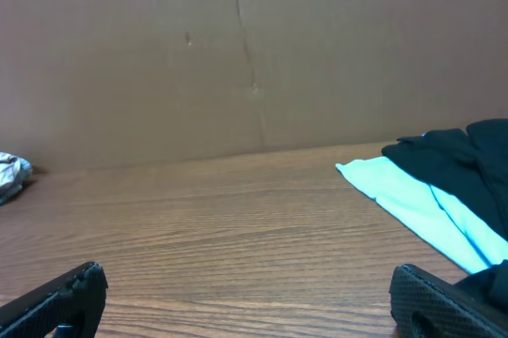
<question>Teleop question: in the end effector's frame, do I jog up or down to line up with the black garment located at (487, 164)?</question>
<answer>down</answer>
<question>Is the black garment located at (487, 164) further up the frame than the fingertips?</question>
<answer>yes</answer>
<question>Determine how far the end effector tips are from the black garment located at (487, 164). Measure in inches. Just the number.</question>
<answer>17.3</answer>
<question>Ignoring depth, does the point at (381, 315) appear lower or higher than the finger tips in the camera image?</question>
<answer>lower</answer>
